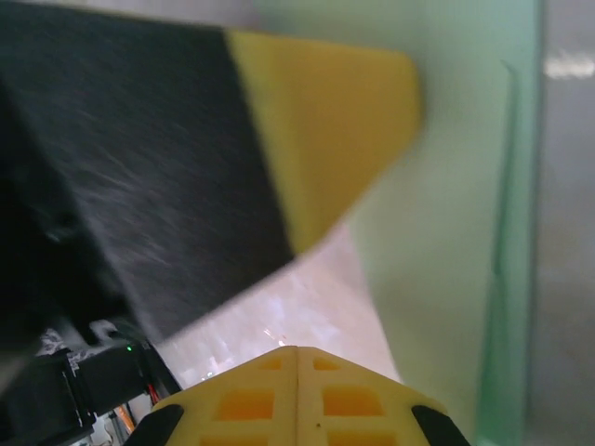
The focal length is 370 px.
The front-to-back separation from the spot at pixel (429, 423) back to the spot at pixel (286, 291) is 3.2 in.
The Euclidean distance from the spot at pixel (379, 158) to the spot at pixel (429, 423) measures 1.8 in.
A straight line from the spot at pixel (362, 362) to the spot at pixel (364, 211) would be 2.0 in long.
The 3D distance between the spot at pixel (372, 136) and the spot at pixel (286, 291) comes to 3.4 in.
